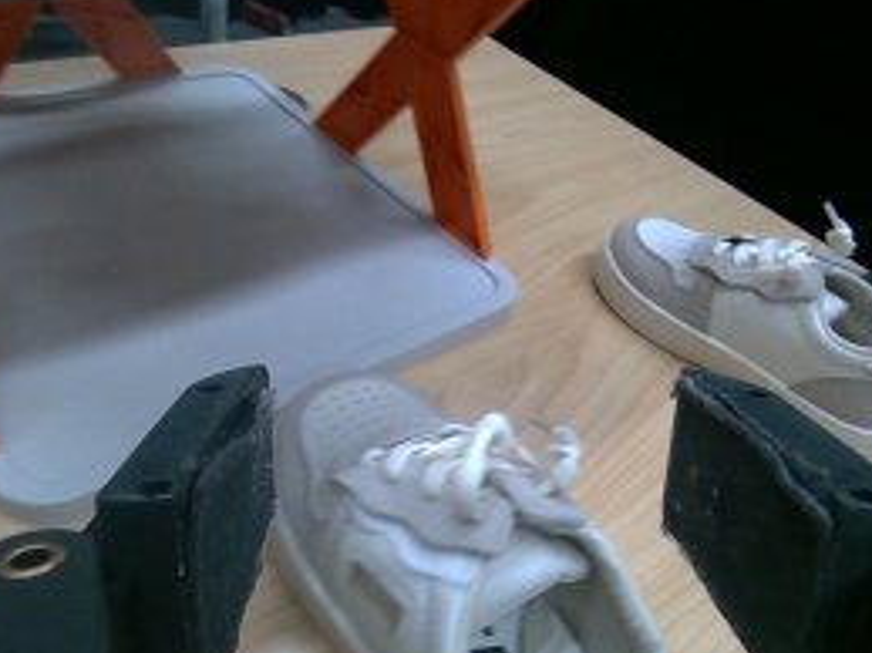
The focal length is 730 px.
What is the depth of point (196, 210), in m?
0.351
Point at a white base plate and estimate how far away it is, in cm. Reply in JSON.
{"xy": [166, 244], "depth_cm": 32.9}
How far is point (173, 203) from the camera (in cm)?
35.1
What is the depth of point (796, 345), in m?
0.314
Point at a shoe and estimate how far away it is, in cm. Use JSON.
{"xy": [452, 570], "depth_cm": 18.0}
